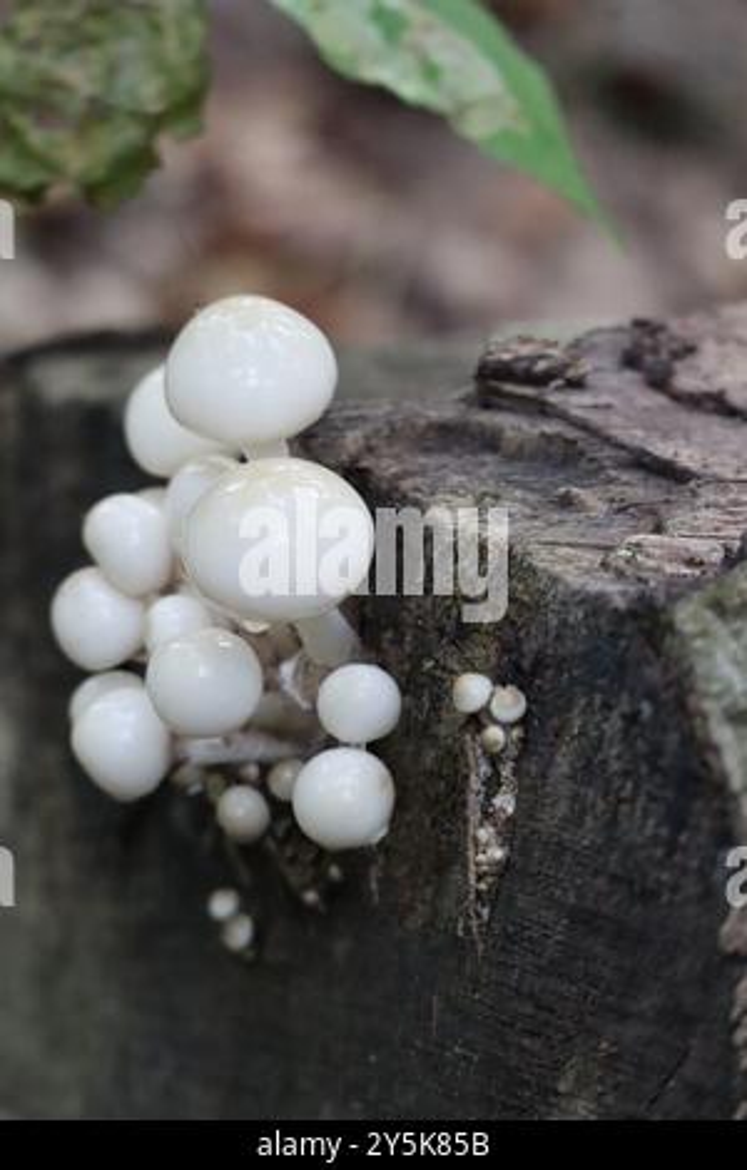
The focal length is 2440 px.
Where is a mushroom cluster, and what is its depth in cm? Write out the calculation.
Pixel: (232, 596)
Endpoints: (217, 302), (247, 840)
Size in pixels = √((247 − 217)² + (840 − 302)²) = 539 px
Actual size ≈ 8.9 cm
Distance from the camera = focal length × actual size ÷ size in pixels = 2440 × 8.9 ÷ 539 = 40.3 cm
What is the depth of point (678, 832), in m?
0.37
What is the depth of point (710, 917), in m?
0.37
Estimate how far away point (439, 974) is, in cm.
41.7
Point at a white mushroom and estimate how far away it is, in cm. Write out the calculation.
Pixel: (282, 546)
Endpoints: (200, 501), (354, 588)
Size in pixels = √((354 − 200)² + (588 − 501)²) = 177 px
Actual size ≈ 2.7 cm
Distance from the camera = focal length × actual size ÷ size in pixels = 2440 × 2.7 ÷ 177 = 37.2 cm
